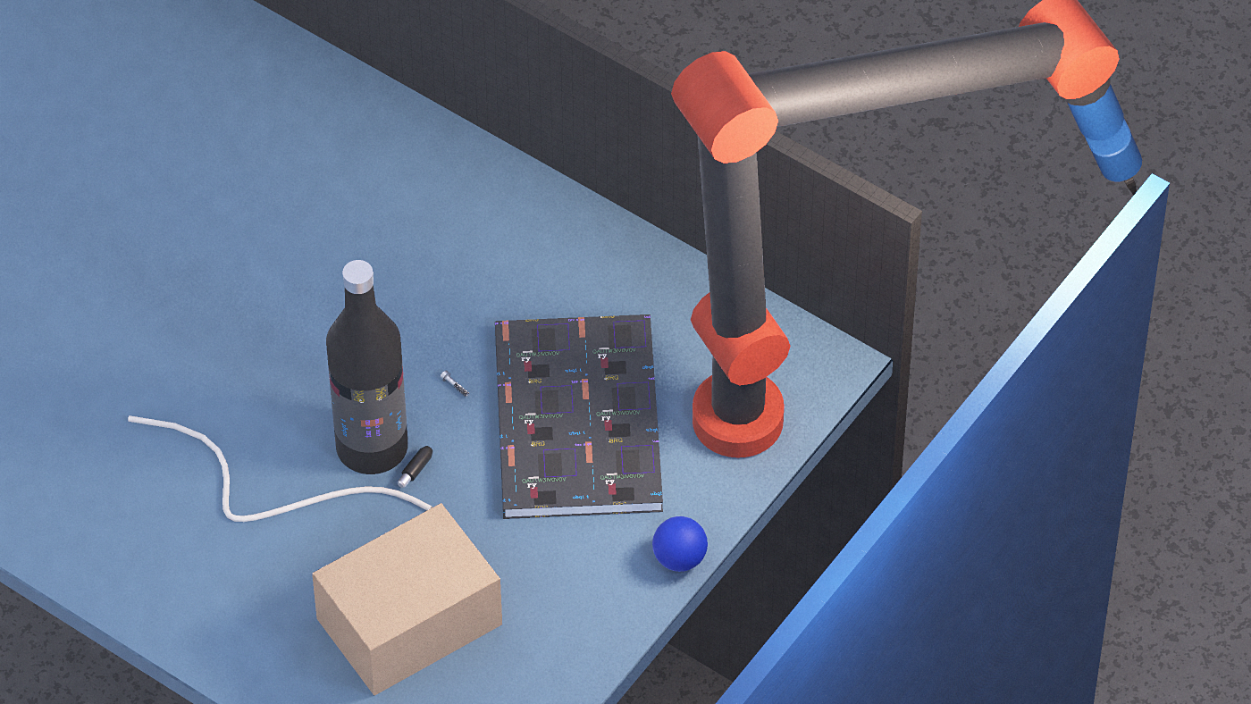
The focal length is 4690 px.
The ball at pixel 679,543 lies at roughly 4.79 m from the camera.
The bolt at pixel 454,383 sits 4.96 m from the camera.
The bottle at pixel 366,379 lies at a distance from the bolt at pixel 454,383 of about 0.21 m.
The distance of the book at pixel 577,416 from the ball at pixel 679,543 is about 0.21 m.
